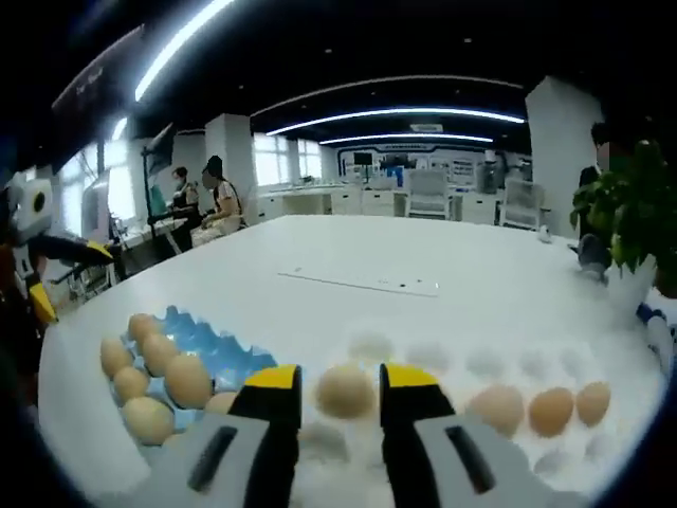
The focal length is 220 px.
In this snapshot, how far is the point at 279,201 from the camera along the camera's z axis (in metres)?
3.042

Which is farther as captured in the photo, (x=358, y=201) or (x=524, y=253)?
(x=358, y=201)

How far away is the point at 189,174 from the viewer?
3621 millimetres

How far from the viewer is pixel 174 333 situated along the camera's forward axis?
203 millimetres

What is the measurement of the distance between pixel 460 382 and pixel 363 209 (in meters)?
2.490

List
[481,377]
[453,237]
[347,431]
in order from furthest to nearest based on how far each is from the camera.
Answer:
[453,237] → [481,377] → [347,431]

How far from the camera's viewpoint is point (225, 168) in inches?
137.40

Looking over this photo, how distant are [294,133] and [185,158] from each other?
123.97 inches

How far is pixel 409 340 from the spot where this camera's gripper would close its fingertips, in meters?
0.122

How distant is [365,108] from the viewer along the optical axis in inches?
156.21

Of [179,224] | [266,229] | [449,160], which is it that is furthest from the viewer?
[449,160]

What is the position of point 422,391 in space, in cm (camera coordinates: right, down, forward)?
(3.2, 5.0, 7.2)

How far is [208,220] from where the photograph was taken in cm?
195.1

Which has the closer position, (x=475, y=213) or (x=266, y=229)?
(x=266, y=229)

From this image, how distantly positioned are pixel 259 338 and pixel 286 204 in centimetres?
305.7

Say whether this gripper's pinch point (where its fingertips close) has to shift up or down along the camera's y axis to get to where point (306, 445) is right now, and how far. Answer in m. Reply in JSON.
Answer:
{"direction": "down", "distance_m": 0.054}

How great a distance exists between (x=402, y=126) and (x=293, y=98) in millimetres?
3220

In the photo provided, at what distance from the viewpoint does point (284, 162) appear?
5573mm

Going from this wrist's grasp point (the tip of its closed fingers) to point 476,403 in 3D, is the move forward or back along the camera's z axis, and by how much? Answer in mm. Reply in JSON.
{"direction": "back", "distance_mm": 29}

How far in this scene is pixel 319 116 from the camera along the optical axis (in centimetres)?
436.5

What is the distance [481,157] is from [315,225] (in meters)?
6.571

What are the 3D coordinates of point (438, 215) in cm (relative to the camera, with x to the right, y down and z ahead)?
(105.0, -50.4, 219.8)

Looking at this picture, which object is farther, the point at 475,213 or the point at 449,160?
the point at 449,160

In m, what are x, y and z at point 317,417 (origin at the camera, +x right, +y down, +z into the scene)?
(-0.015, 0.100, 0.117)

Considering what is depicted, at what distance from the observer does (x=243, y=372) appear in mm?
166

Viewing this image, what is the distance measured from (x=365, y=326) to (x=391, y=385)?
7.05 inches

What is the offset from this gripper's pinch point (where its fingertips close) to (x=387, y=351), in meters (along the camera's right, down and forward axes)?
(0.037, 0.037, 0.086)
